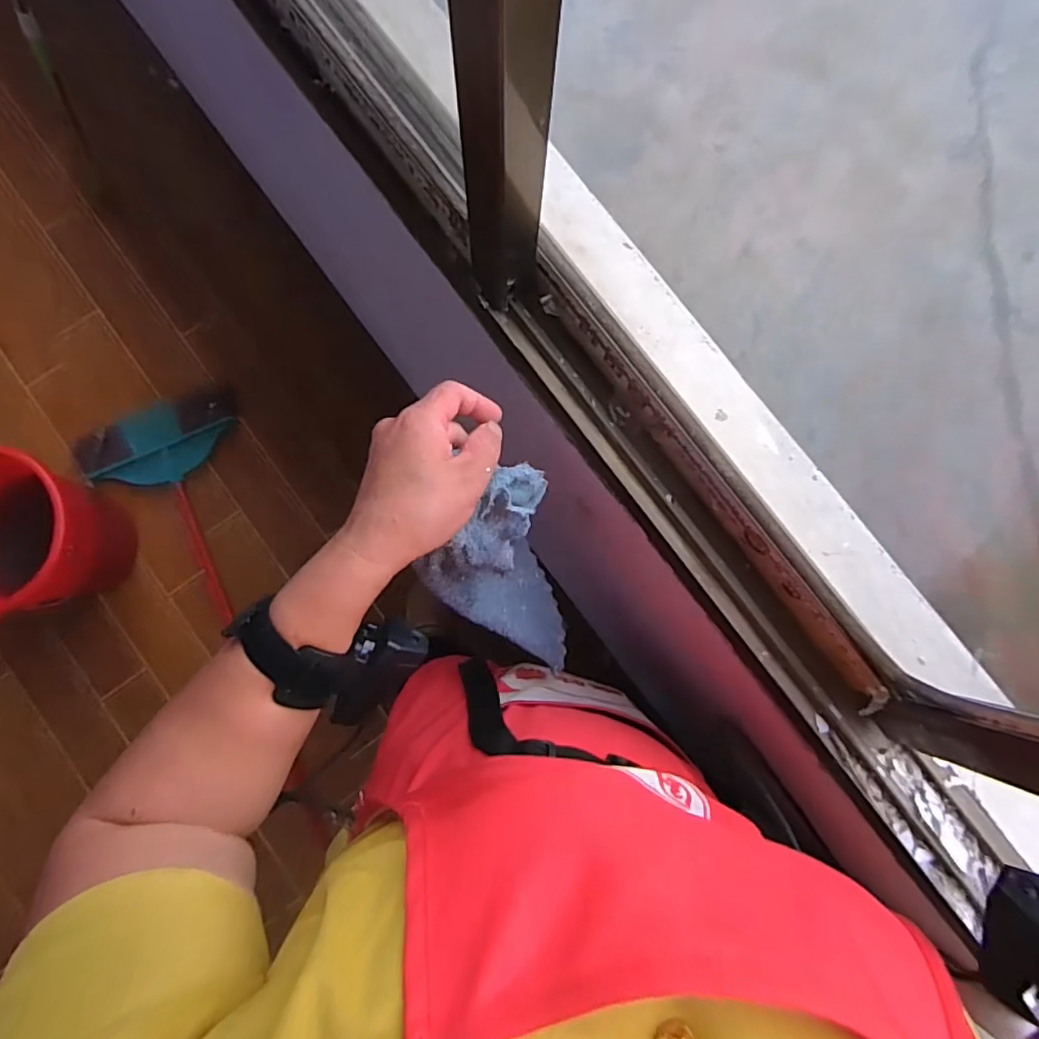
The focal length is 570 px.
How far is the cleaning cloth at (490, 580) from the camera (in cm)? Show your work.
Edge pixels: (524, 463), (524, 651)
Real span ≈ 14.5 cm
Span in pixels = 651 − 463 = 188 px
Depth = focal length × real span / span in pixels = 570 × 14.5 / 188 = 44.0 cm
